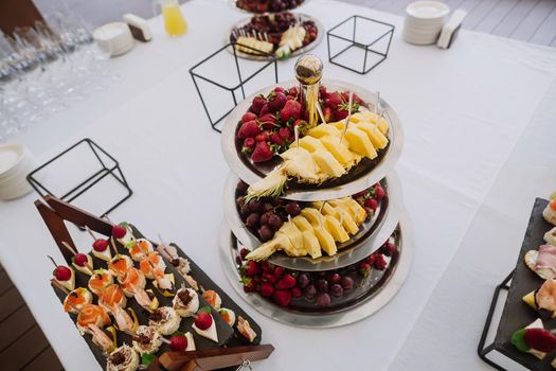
**Question:** Depth reading at the dessert plate with berries at pixel 320,285? Answer in a sentence.
**Answer:** The camera is 833 millimeters from the dessert plate with berries at pixel 320,285.

**Question:** which of the pineapple slice at pixel 338,151 and the silver serving tray at pixel 337,316 does the camera see from farther away
Answer in a sentence.
**Answer:** It's the silver serving tray.

**Question:** What depth does the camera see the fresh fruit platter at pixel 314,201 at? Tell me briefly.
**Answer:** Roughly 763 millimeters from the viewpoint.

**Question:** Compute the norm of the vector from the dessert plate with berries at pixel 320,285 to the pineapple slice at pixel 338,151. Answer in a sentence.
**Answer:** I get 312 millimeters.

**Question:** The tiered serving stand at pixel 352,249 — depth? Answer in a sentence.
**Answer:** That's 763 millimeters.

**Question:** Tell me how far into the scene the point at 253,158 sits, measured from the camera. Answer in a sentence.
**Answer:** It's 676 millimeters away.

